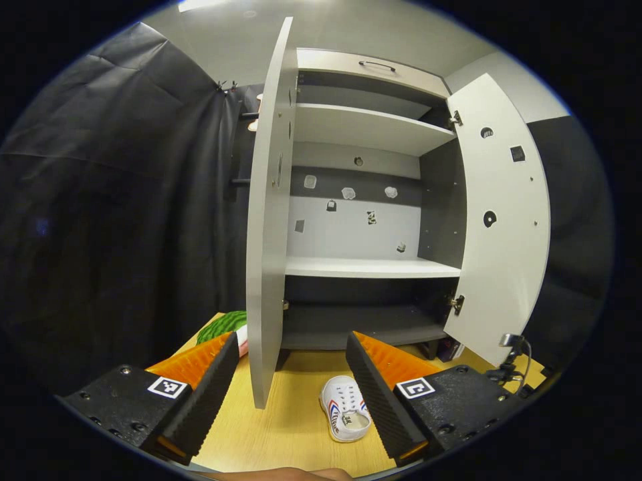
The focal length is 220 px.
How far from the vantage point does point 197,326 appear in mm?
776

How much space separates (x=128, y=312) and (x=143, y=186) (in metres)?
0.437

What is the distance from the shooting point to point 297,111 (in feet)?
1.445

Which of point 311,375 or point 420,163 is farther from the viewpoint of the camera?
point 420,163

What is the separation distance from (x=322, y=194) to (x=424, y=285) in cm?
48.3

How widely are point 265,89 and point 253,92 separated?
1023 millimetres

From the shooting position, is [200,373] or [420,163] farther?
[420,163]

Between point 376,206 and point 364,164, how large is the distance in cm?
16.8

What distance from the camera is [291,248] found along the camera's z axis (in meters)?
0.681

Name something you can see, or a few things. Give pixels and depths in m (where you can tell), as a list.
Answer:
- wooden table (280, 427)
- shoe cabinet (364, 200): 0.693 m

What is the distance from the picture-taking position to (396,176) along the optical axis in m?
0.697

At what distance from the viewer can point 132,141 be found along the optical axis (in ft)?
1.160

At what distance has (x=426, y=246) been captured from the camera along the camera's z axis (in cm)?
67.6

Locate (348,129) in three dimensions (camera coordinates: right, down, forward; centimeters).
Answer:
(9.1, -36.3, 54.1)

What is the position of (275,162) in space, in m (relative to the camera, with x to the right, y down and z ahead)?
(-0.045, -0.093, 0.206)

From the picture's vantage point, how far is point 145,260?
49.1 centimetres

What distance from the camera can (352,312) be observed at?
0.619 m

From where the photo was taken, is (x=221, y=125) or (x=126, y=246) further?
(x=221, y=125)
